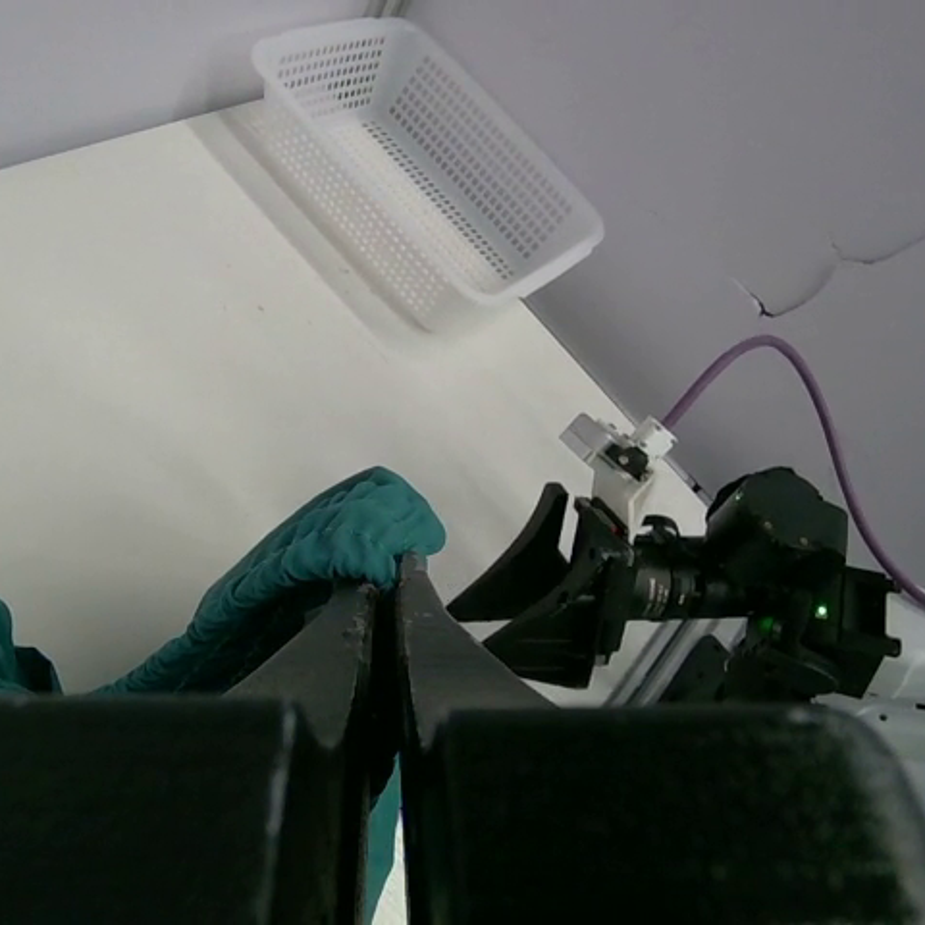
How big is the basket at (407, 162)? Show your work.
Actual size ~ 35.3 cm
Edges: (283, 35), (529, 291)
Size in pixels = sqrt((529 - 283)**2 + (291 - 35)**2) = 355 px
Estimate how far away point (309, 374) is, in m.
0.69
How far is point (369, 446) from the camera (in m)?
0.69
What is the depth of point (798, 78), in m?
0.66
